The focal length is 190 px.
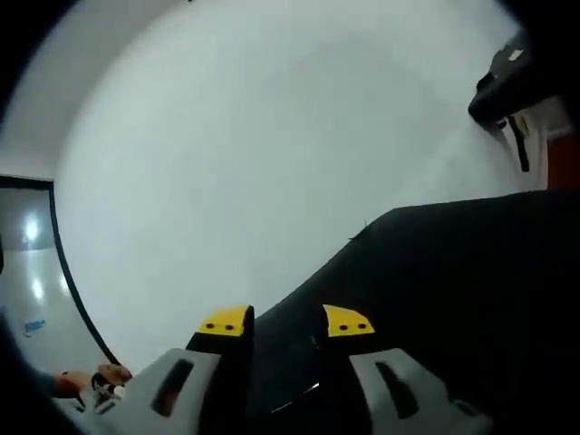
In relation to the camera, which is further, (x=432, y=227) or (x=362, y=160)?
(x=362, y=160)

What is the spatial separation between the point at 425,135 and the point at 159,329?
1007 millimetres

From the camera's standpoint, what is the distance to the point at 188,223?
0.434 metres

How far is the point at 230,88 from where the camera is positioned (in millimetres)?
421

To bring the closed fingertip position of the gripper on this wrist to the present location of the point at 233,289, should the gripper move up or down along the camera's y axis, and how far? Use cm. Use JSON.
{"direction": "down", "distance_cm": 12.1}

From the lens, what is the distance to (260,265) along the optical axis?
1.375 feet

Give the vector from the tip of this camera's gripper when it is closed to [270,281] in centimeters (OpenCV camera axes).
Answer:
(-5.5, 9.2, 29.0)

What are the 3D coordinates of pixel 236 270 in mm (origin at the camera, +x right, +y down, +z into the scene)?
(-125, 126, 424)

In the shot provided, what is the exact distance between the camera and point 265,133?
0.414 meters

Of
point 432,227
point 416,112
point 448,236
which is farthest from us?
point 416,112

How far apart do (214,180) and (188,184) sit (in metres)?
0.079

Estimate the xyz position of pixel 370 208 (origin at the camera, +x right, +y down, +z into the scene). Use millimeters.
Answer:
(178, -17, 396)

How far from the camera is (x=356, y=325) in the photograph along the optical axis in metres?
0.078

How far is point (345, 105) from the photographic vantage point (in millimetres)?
395

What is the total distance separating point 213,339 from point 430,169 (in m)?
0.537

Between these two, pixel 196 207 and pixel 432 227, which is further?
pixel 196 207

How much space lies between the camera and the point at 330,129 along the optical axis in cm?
40.0

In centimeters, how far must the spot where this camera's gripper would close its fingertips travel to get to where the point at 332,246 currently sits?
28.9

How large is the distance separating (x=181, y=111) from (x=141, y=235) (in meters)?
0.387

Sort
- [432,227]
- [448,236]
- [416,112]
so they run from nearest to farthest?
1. [448,236]
2. [432,227]
3. [416,112]

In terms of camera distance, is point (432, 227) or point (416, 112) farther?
point (416, 112)

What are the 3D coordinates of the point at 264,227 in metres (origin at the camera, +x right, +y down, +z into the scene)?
(-0.056, 0.022, 0.417)

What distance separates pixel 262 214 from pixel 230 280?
178mm

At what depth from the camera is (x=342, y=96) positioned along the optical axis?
0.395 meters

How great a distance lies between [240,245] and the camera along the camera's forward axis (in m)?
0.422

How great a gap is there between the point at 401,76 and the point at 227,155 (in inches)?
21.83

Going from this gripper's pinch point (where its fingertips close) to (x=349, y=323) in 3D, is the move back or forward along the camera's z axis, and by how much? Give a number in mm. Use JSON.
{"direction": "back", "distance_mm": 47}
